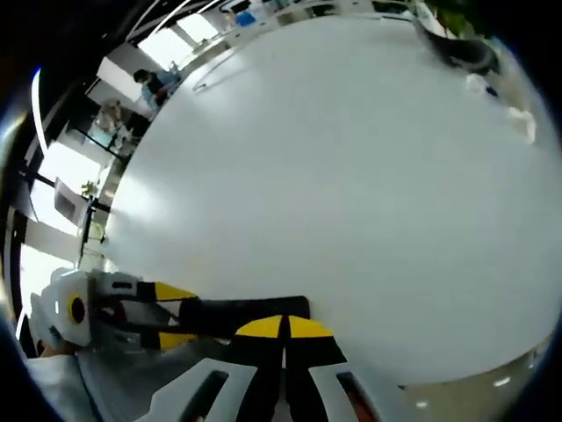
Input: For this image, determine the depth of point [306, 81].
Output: 229 millimeters
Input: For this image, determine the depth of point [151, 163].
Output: 407 millimeters
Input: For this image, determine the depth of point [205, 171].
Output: 251 millimeters
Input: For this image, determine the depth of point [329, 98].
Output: 197 millimeters
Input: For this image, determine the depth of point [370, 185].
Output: 144 millimeters
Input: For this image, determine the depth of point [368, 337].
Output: 109 millimeters
